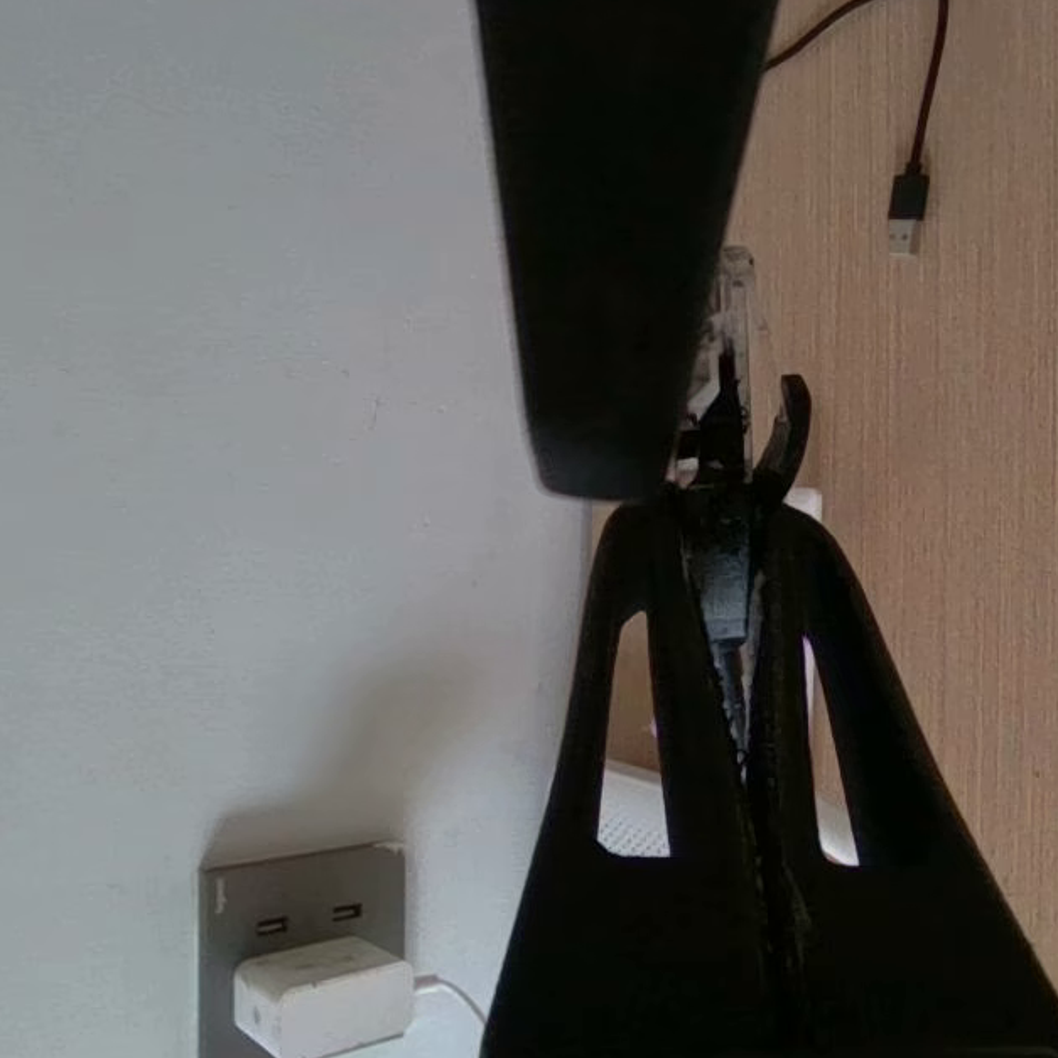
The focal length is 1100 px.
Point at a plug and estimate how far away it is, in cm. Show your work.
Location: (908, 193)
Endpoints: (899, 256), (914, 164)
Apparent size = √((914 − 899)² + (256 − 164)²) = 93 px
True size ≈ 3.1 cm
Distance from the camera = focal length × true size / apparent size = 1100 × 3.1 / 93 = 36.7 cm
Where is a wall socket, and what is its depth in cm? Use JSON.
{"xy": [292, 901], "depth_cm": 43.3}
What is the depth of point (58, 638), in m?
0.39
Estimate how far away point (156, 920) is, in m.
0.41
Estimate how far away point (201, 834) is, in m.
0.42
